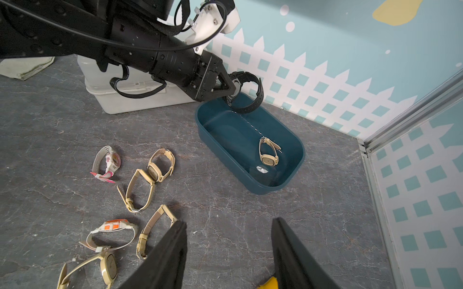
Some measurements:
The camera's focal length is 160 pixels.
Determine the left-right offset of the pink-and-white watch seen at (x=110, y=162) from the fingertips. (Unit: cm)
Left: 21.9 centimetres
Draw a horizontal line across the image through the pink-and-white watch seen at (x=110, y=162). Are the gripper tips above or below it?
Below
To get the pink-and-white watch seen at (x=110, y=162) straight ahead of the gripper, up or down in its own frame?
Down
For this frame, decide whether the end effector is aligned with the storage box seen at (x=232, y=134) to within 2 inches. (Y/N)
N
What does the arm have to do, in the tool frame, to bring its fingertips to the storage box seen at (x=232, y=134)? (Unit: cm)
Right: 0.9 centimetres, then down: 9.0 centimetres, then forward: 32.5 centimetres
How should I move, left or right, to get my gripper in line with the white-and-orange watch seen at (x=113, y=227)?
Left
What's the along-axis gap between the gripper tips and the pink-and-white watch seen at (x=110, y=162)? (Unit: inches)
7.3 inches
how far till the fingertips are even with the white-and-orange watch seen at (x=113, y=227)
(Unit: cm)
9.8 centimetres
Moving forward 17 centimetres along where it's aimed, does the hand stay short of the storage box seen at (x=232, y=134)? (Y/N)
Y
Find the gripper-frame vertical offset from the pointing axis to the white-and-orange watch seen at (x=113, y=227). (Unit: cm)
Down: 13.0 centimetres
